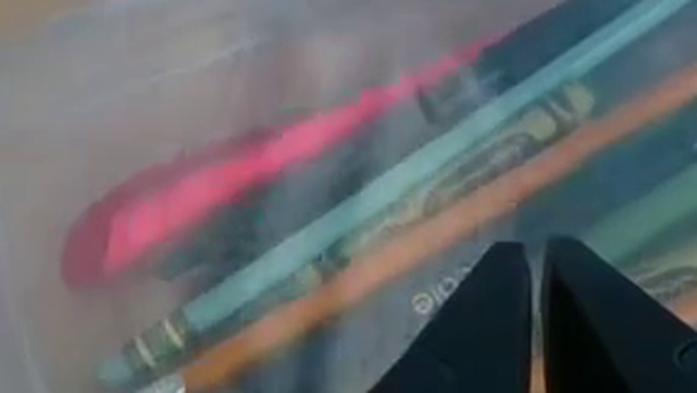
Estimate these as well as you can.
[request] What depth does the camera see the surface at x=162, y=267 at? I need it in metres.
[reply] ~0.186 m
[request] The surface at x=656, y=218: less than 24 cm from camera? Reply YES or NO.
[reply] YES
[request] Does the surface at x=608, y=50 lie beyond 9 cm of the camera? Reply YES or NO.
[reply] YES
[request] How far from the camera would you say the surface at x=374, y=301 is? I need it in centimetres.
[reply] ~17.7 cm
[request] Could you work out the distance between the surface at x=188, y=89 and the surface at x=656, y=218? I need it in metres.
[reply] ~0.121 m
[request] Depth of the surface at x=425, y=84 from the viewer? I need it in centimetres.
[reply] ~20.2 cm
